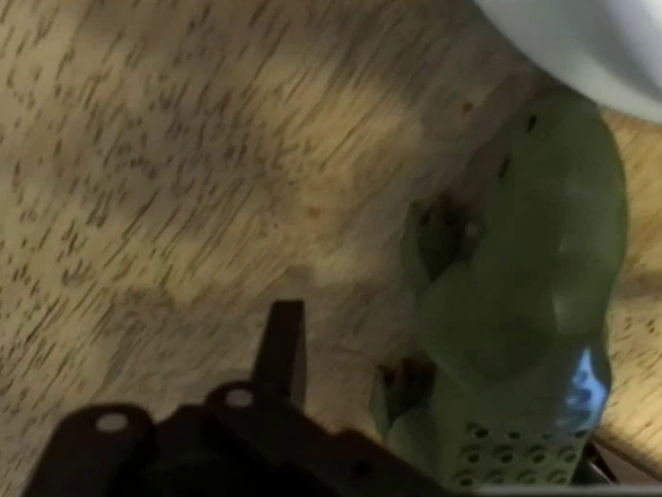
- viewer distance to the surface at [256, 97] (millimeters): 173
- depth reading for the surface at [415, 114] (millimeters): 180
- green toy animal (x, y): [525, 291]
